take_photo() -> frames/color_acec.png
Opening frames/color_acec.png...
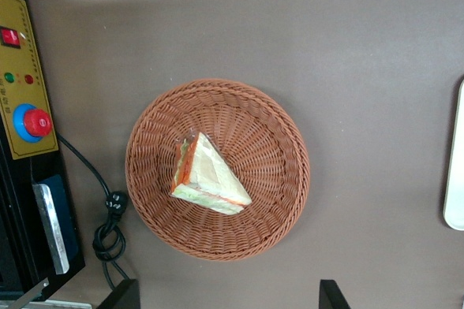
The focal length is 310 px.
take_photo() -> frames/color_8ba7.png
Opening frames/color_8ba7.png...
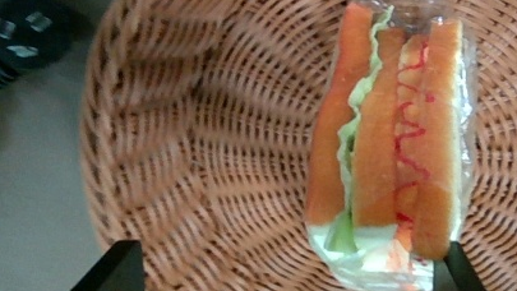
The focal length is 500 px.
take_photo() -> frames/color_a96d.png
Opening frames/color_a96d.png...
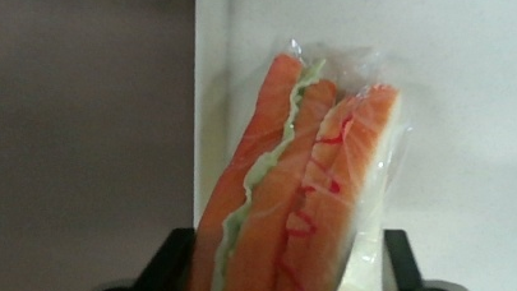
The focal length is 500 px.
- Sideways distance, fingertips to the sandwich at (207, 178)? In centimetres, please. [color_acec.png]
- 5.2 cm to the left.
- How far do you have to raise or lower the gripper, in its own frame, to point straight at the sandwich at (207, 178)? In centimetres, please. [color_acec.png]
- 1.8 cm up.
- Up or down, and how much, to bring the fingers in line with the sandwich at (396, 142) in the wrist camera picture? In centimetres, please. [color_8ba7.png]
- 3.7 cm up.
